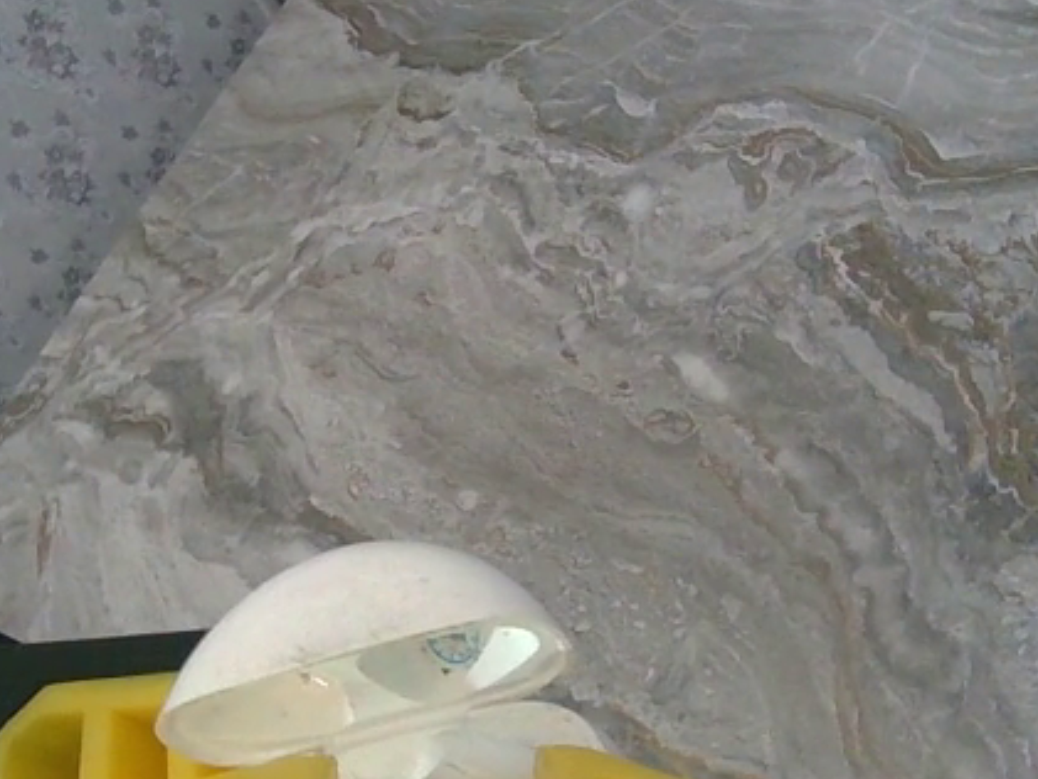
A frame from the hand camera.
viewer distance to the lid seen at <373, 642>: 98mm
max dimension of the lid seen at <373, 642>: 41mm
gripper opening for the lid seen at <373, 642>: 21mm
